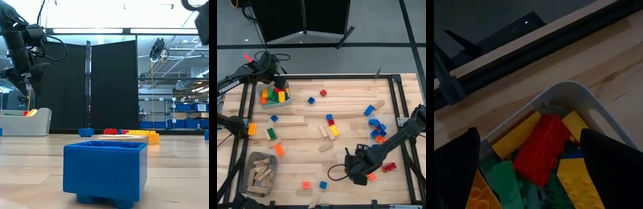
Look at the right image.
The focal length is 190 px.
Counting only the direction the gripper points, the red brick at (543, 148) is ahead of the jaw tips by 5.3 cm.
In the plane at right angles to the fingers, the tool must move to align with the red brick at (543, 148) by 1.5 cm to the right and 4.1 cm down.
